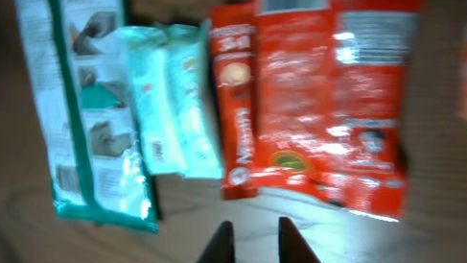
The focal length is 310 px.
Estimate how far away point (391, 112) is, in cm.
19.2
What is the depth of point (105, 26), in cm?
26.2
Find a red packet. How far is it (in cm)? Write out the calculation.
Position in the image: (233, 30)
Edges: (232, 5), (234, 199)
Span in the image = √((234 − 232)² + (199 − 5)²) = 194 px
True span ≈ 15.1 cm
Depth = focal length × true span / span in the image = 310 × 15.1 / 194 = 24.1 cm
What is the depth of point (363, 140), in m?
0.197
